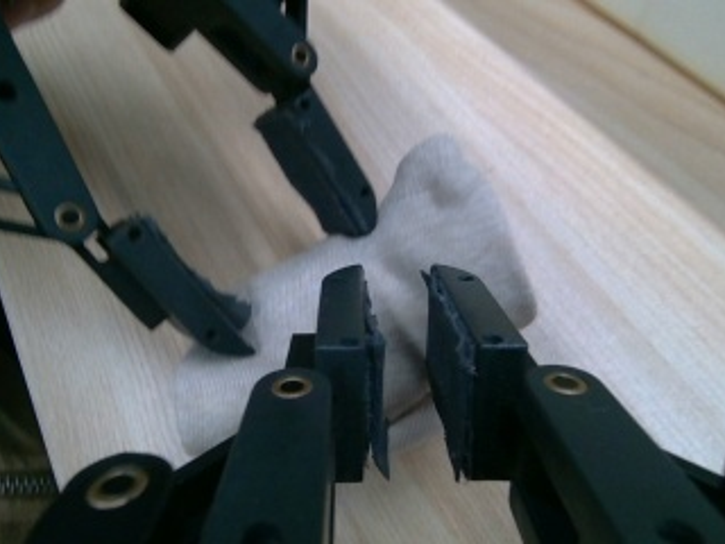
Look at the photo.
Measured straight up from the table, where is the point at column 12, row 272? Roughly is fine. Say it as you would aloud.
zero centimetres
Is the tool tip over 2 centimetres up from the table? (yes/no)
yes
